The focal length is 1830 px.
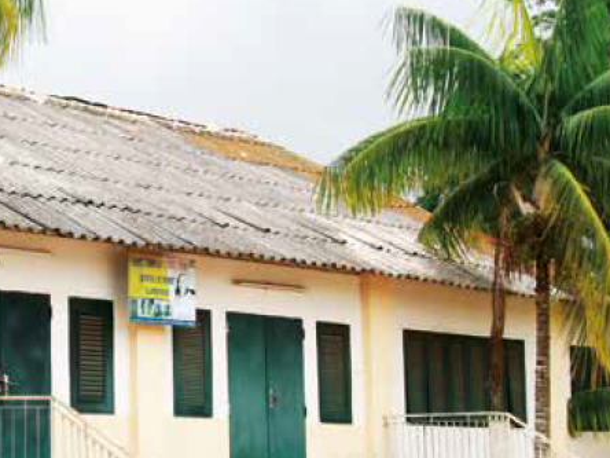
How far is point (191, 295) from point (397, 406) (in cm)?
396

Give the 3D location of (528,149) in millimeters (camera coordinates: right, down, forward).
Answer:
(2302, -822, 19216)

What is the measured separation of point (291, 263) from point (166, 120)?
296 inches

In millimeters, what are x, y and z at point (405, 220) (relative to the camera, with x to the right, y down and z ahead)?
(1373, -111, 25193)

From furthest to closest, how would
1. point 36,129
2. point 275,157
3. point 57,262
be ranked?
point 275,157 > point 36,129 > point 57,262

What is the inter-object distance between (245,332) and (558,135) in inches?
155

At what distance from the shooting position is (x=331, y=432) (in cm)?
2082

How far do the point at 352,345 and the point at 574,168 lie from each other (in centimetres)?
364

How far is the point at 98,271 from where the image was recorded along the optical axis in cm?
1825

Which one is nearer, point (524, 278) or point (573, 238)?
point (573, 238)

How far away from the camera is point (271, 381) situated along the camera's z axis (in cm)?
2018

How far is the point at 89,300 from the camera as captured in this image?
18.1 m

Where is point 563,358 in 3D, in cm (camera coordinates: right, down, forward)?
(336, 168, 2413)

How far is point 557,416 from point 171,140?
6.30 meters

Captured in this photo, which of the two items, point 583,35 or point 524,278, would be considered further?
point 524,278

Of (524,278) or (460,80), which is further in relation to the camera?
(524,278)

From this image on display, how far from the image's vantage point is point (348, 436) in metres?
21.0

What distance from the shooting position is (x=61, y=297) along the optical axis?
17.8m

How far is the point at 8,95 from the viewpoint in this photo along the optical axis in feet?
77.0

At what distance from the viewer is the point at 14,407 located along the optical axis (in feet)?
53.9

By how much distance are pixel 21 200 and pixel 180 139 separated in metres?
8.15

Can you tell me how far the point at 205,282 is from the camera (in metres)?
19.4

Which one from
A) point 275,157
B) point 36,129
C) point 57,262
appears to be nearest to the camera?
point 57,262
